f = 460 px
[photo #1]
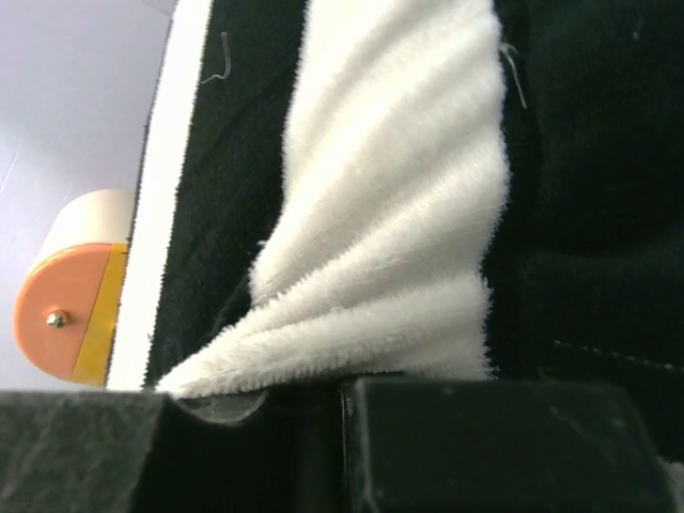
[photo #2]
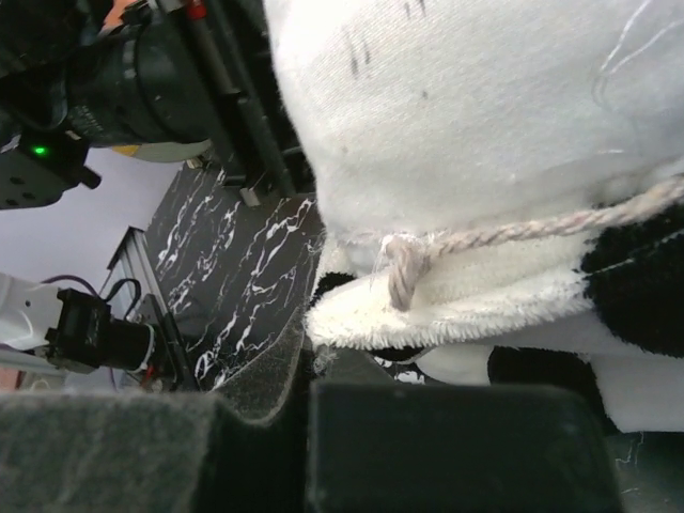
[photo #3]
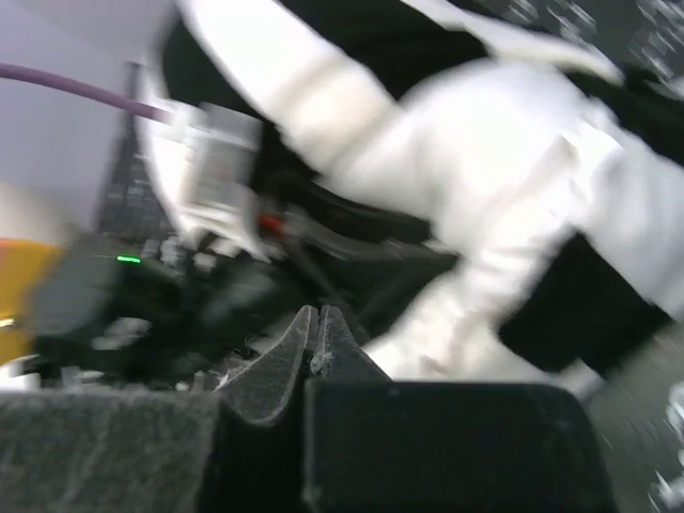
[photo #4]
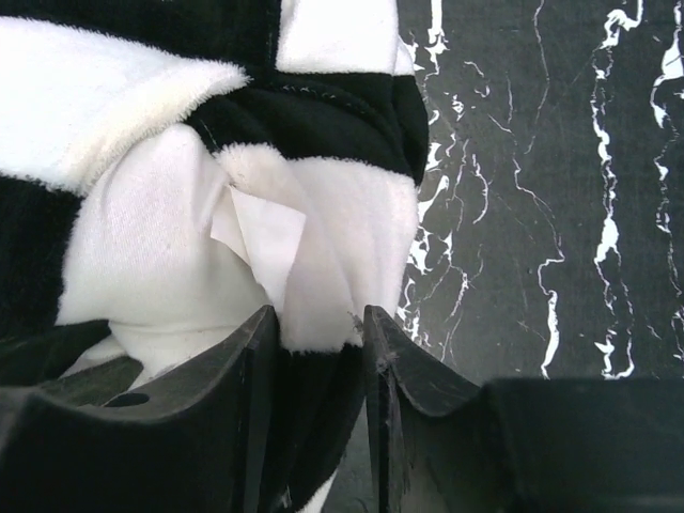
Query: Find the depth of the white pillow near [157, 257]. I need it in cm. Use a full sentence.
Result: In this image, the depth of the white pillow near [157, 257] is roughly 14.6 centimetres.
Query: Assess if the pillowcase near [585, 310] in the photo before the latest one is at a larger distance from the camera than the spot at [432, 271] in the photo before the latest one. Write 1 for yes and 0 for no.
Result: 0
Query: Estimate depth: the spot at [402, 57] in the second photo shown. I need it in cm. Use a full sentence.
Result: The spot at [402, 57] in the second photo shown has a depth from the camera of 8.6 centimetres.
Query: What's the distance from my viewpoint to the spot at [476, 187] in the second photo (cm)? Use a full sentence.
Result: Seen from the camera, the spot at [476, 187] in the second photo lies at a depth of 8.9 centimetres.
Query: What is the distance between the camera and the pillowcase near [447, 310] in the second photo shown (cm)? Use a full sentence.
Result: The pillowcase near [447, 310] in the second photo shown sits 9.4 centimetres from the camera.
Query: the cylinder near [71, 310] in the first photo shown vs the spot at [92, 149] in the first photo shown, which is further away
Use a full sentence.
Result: When the cylinder near [71, 310] in the first photo shown and the spot at [92, 149] in the first photo shown are compared by camera distance, the farther is the spot at [92, 149] in the first photo shown.
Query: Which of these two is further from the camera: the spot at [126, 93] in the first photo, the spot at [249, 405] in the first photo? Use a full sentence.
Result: Comparing the spot at [126, 93] in the first photo with the spot at [249, 405] in the first photo, the object at greater depth is the spot at [126, 93] in the first photo.
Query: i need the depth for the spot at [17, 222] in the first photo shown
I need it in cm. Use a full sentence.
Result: The spot at [17, 222] in the first photo shown has a depth from the camera of 68.5 centimetres.
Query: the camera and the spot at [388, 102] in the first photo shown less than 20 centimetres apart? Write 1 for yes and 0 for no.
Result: 1
